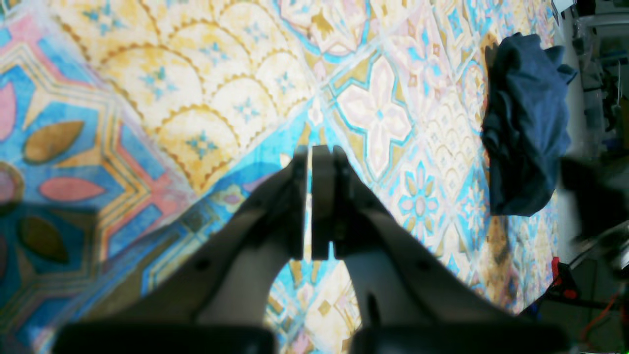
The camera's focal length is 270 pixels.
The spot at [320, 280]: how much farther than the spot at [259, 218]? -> 0.078 m
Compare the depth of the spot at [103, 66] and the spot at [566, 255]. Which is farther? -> the spot at [566, 255]
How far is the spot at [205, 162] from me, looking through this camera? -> 0.116 m
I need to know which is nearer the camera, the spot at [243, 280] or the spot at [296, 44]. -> the spot at [243, 280]
